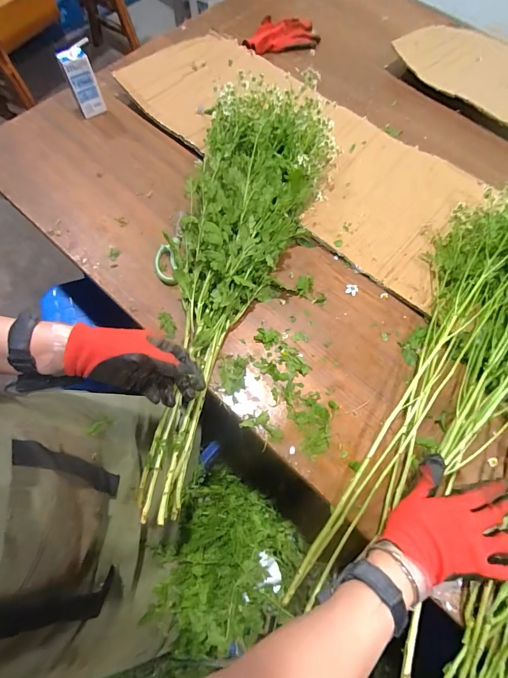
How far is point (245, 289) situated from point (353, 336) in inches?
7.67

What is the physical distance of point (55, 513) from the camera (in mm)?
424

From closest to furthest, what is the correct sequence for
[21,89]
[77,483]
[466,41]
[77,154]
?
[77,483]
[77,154]
[466,41]
[21,89]

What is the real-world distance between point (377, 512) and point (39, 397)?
1.757 ft

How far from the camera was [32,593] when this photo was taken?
0.375m

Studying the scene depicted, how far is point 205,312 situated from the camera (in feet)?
1.838

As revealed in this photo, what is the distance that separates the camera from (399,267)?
619 millimetres

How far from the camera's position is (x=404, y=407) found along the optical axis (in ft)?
1.631

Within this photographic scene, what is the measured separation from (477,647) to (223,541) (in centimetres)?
44.0

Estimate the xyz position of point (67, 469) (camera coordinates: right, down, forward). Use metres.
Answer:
(-0.255, 0.178, 0.474)

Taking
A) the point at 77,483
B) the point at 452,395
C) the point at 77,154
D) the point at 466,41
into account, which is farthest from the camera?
the point at 466,41

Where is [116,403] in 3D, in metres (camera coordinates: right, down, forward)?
(-0.252, 0.119, 0.635)

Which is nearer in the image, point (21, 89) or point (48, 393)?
point (48, 393)

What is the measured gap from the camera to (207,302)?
55.5cm

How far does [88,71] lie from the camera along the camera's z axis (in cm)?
74.9

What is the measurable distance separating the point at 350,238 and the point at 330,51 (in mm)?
630

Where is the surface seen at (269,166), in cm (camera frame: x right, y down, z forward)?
(2.7, -29.5, 59.6)

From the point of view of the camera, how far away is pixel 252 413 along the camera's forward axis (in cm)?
52.7

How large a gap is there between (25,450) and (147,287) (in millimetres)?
319

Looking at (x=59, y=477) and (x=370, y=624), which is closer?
(x=370, y=624)

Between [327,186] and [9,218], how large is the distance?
162.7 centimetres

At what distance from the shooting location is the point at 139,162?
764mm

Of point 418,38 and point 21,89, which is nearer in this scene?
point 418,38
